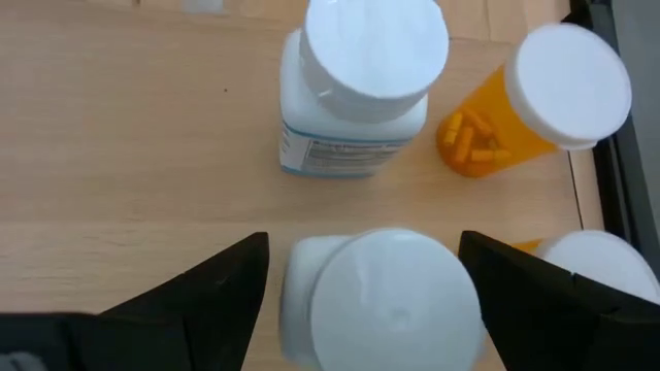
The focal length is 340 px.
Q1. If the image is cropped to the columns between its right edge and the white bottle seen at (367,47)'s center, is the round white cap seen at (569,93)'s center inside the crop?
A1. yes

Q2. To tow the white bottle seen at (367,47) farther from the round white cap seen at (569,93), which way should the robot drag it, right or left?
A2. left

